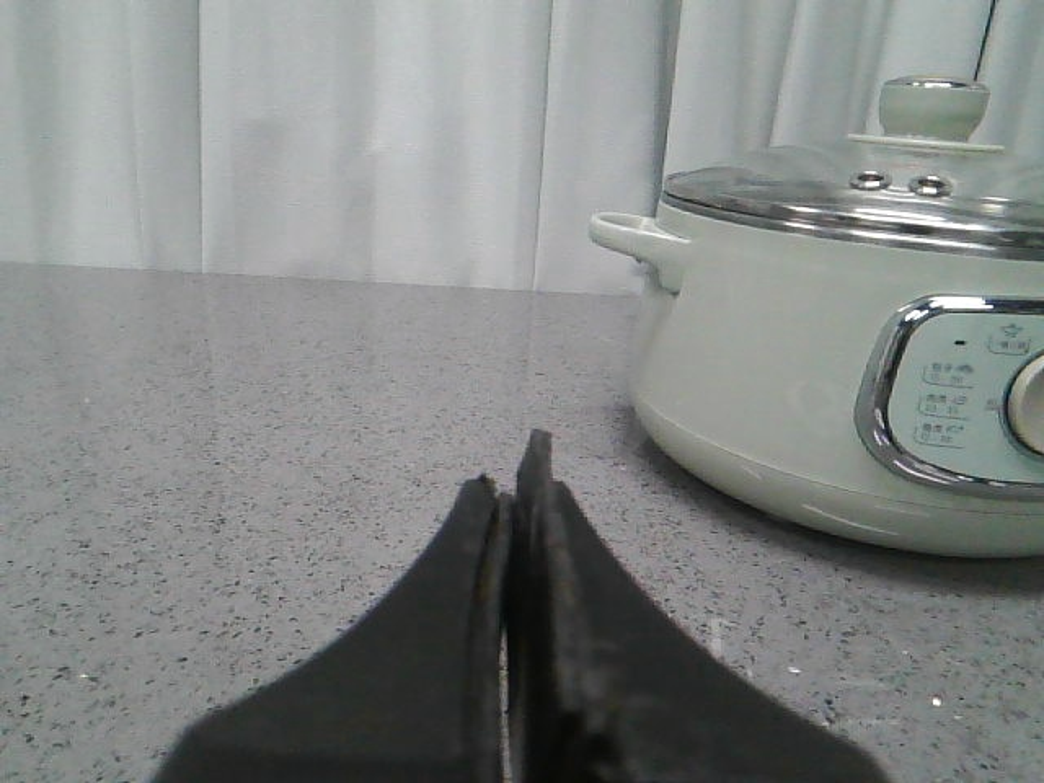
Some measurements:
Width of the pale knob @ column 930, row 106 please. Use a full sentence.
From the image, the width of the pale knob @ column 930, row 106 is estimated at 2.7 cm.
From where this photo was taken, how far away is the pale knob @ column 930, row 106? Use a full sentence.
The camera is separated from the pale knob @ column 930, row 106 by 36.3 cm.
